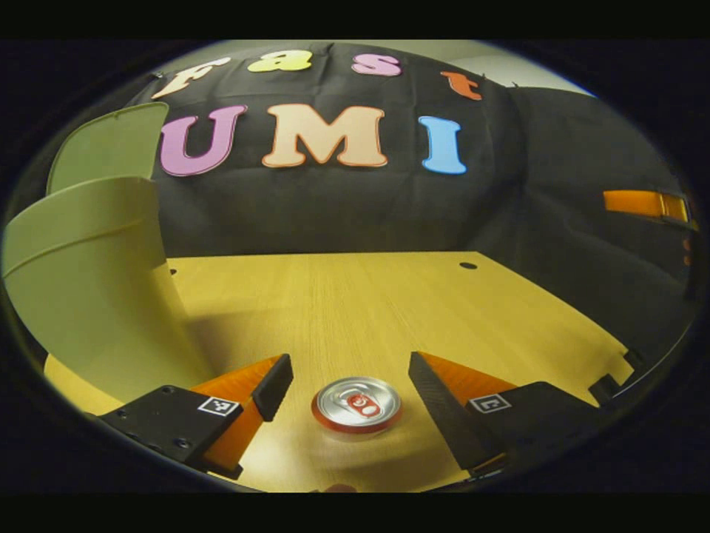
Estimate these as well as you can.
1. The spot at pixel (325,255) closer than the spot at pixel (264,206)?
No
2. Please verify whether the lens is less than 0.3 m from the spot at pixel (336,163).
No
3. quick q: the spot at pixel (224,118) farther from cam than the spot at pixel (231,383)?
Yes
